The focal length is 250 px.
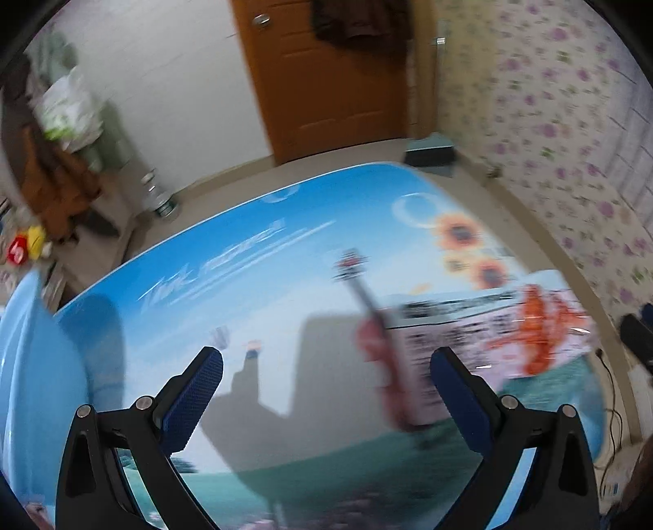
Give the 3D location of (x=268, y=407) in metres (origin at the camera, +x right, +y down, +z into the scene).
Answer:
(-0.032, 0.074, 0.125)

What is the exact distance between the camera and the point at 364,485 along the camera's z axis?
0.09 meters

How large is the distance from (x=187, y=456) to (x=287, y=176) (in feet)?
4.53

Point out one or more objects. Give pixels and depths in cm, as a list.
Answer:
- table [253,261]: 19.7 cm

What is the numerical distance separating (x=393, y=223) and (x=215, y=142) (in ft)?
4.53

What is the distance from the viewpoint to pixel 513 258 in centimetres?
16.0

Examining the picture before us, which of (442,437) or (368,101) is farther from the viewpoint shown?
(368,101)

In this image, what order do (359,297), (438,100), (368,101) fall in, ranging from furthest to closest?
(368,101) → (438,100) → (359,297)

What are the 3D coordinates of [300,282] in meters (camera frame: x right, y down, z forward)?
(-0.018, 0.005, 0.177)

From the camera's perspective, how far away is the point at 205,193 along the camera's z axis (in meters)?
1.36

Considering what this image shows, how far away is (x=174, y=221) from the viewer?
124.8 centimetres

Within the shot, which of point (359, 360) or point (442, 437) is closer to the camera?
point (442, 437)

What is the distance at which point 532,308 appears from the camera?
0.13 m

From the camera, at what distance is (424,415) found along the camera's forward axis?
0.362 ft

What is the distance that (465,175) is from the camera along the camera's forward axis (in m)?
1.13

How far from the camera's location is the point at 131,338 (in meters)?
0.17

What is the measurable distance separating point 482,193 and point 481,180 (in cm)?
8.5

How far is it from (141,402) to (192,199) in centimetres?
159.8
